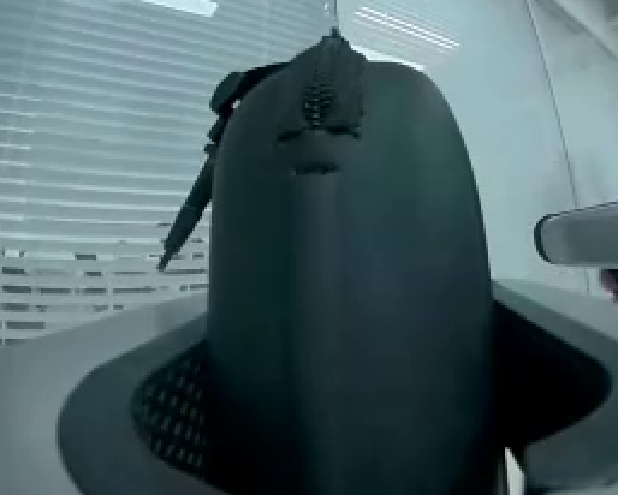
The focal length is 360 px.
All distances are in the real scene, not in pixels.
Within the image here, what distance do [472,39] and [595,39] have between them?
162.2 centimetres

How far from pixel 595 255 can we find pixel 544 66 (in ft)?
5.037

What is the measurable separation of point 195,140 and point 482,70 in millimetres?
892

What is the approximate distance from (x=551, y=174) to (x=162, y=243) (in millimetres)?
1272

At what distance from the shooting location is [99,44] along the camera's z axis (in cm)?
45.1

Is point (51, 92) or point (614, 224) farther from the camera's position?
point (51, 92)

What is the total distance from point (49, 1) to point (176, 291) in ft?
1.511

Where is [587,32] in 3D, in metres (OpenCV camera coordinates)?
(1.738, -1.218, 1.551)

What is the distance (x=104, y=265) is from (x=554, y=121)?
151.1 centimetres

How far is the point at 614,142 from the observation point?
1600 mm

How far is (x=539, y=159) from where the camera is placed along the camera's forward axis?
3.584ft

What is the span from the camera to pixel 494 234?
0.938m

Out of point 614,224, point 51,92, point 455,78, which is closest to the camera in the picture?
point 614,224

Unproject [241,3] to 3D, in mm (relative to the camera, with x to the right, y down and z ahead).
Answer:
(-139, -425, 554)

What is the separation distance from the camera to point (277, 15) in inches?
23.26

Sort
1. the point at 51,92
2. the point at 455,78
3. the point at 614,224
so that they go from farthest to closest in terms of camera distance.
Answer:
the point at 455,78 > the point at 51,92 > the point at 614,224

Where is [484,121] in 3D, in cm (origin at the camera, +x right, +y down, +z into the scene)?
(51.0, -34.4, 92.8)

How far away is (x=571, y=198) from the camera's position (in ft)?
4.008

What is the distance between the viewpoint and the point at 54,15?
41.0 cm

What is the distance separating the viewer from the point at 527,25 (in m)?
1.121

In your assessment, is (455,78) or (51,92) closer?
(51,92)

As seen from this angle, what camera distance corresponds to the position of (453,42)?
86.5cm
